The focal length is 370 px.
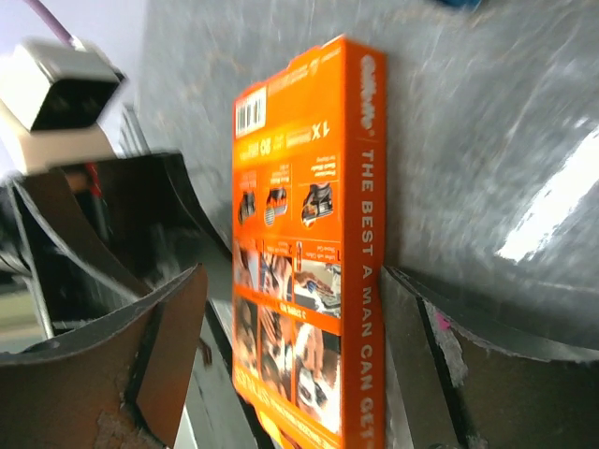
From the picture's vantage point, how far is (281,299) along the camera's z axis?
0.173 m

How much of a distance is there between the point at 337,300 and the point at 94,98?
176 mm

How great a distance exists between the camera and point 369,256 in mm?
144

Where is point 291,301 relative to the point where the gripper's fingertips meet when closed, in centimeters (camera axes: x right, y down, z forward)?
(-0.1, 1.4, 1.6)

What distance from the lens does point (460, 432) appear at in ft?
0.261

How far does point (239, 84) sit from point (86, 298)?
0.171 metres

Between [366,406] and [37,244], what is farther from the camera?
[37,244]

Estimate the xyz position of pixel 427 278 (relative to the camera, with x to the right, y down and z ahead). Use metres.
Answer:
(0.048, 0.020, 0.136)

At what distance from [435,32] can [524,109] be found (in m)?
0.045

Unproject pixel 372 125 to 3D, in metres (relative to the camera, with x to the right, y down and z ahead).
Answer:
(0.029, -0.039, 0.143)

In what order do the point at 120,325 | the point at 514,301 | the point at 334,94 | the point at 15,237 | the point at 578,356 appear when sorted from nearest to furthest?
the point at 578,356, the point at 120,325, the point at 514,301, the point at 334,94, the point at 15,237

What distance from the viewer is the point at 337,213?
0.456ft

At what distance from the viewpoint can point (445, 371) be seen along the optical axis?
0.086 m

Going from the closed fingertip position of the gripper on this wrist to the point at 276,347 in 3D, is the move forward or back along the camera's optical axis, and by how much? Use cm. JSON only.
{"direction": "forward", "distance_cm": 2.7}

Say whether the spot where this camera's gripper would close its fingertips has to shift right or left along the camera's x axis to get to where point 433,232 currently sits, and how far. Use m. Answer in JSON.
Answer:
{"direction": "right", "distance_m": 0.052}

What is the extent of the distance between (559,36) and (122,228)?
0.226 meters

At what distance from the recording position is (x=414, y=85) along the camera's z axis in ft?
0.454

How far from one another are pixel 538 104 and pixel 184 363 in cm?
13.4

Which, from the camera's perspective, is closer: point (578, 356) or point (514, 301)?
point (578, 356)

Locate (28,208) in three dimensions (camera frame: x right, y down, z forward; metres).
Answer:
(-0.122, -0.008, 0.164)

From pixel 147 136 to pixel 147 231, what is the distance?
0.308m

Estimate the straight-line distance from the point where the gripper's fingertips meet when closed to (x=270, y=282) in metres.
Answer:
0.035

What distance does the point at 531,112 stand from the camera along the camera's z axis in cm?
10.5

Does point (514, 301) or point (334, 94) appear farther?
point (334, 94)

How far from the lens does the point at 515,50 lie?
10.8 centimetres

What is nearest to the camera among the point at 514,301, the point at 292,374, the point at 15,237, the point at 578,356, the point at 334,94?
the point at 578,356

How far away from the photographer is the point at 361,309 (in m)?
0.142
